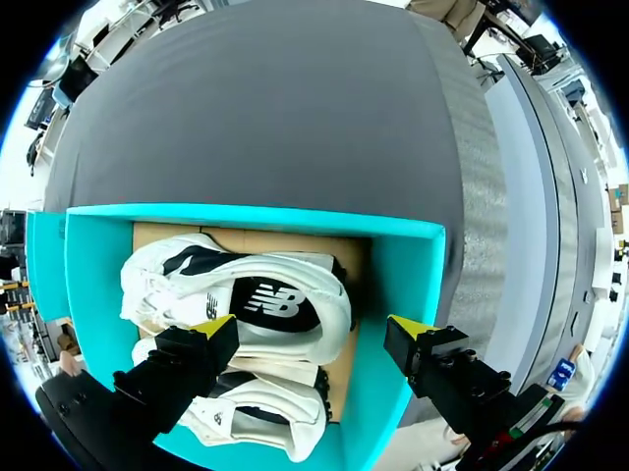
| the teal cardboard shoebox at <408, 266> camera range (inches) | 5.0 |
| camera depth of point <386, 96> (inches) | 9.3 |
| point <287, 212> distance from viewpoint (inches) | 3.9 |
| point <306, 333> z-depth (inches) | 6.9 |
